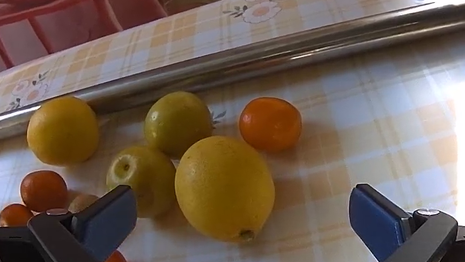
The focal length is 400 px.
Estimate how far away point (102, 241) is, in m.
0.104
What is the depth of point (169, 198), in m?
0.242
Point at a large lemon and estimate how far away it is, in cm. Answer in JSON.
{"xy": [224, 186], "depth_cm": 20.3}
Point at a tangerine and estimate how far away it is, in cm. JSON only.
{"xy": [270, 123], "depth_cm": 25.3}
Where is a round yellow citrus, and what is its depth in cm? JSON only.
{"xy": [64, 129], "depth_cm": 28.7}
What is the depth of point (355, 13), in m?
0.349
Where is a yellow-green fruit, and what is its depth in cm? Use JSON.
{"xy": [142, 180], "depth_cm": 23.3}
